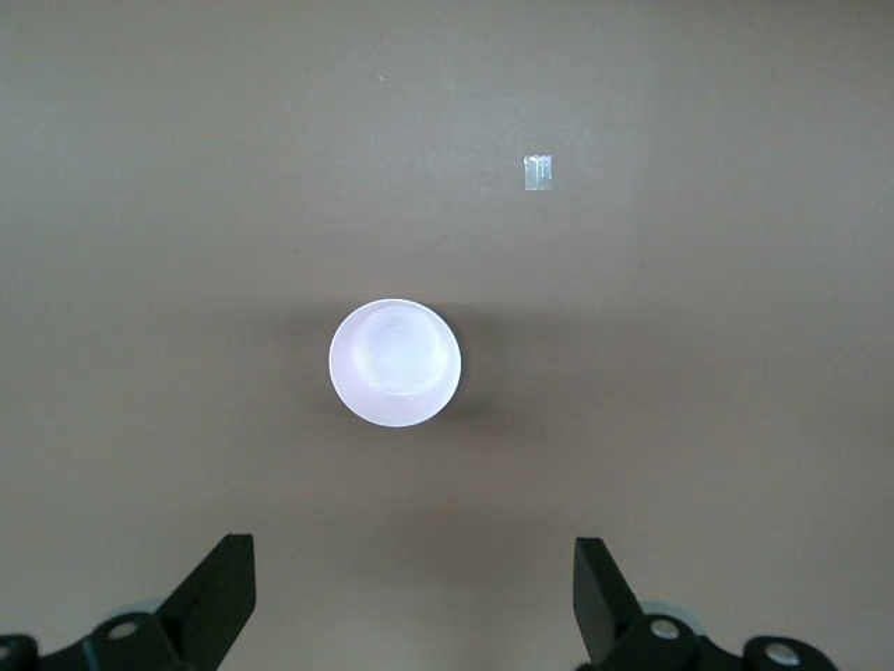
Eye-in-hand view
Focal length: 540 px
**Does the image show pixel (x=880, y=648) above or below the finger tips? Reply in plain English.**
Pixel (x=880, y=648) appears below the finger tips in the image.

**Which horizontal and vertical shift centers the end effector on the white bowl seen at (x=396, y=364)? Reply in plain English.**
0.045 metres to the left and 0.007 metres up in the end effector's frame.

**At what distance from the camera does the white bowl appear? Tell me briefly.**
I'd say 0.537 metres.

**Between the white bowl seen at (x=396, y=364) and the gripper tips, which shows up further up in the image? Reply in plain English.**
In the image, the white bowl seen at (x=396, y=364) appears further up.

